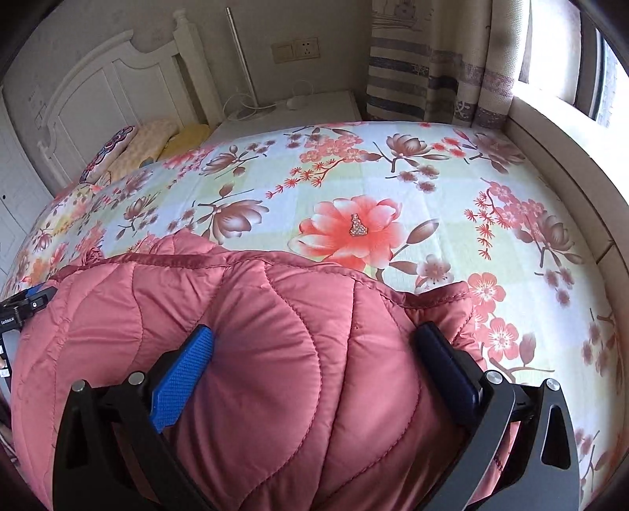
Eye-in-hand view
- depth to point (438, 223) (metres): 0.164
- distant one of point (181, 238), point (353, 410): point (181, 238)
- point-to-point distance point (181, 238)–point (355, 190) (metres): 0.144
